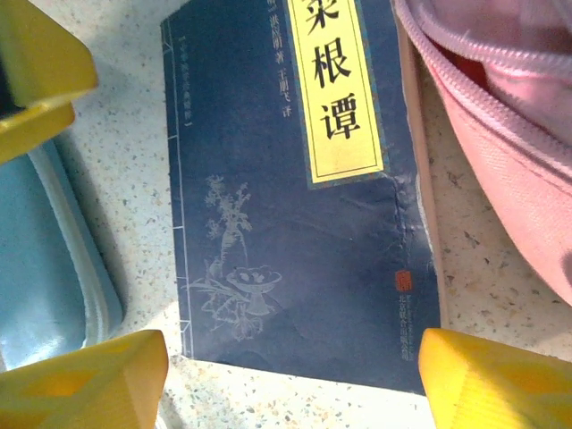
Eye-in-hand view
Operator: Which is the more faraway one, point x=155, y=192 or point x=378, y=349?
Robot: point x=155, y=192
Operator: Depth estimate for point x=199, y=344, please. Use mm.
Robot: roughly 175 millimetres
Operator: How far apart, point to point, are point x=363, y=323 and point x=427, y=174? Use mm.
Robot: roughly 61 millimetres
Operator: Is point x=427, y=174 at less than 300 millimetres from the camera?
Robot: yes
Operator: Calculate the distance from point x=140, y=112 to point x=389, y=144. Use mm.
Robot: roughly 159 millimetres
